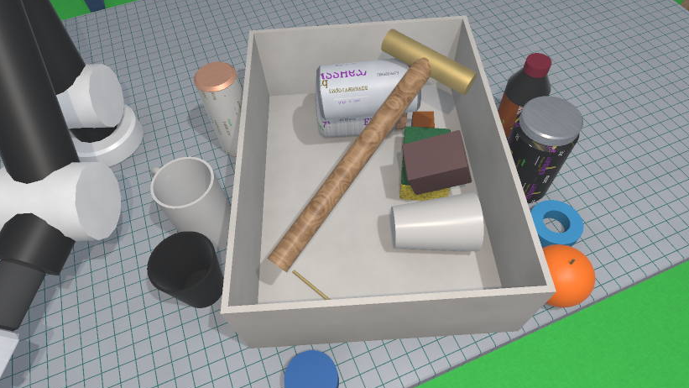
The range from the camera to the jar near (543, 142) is 48.4 cm.
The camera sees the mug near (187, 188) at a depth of 55.9 cm.
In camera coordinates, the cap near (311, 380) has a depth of 45.2 cm.
